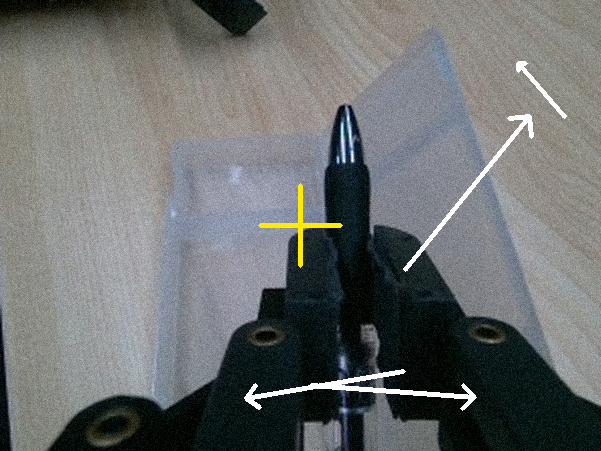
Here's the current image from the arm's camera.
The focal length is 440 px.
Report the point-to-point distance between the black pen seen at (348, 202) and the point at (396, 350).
3.5 cm

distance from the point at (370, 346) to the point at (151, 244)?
14.2 cm

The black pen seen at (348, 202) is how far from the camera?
9.9 cm

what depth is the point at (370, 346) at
9.5 cm

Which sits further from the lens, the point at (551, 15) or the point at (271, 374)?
the point at (551, 15)

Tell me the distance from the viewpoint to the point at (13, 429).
16.9 cm

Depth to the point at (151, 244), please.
20.7 cm

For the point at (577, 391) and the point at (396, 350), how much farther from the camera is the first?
9.7 cm

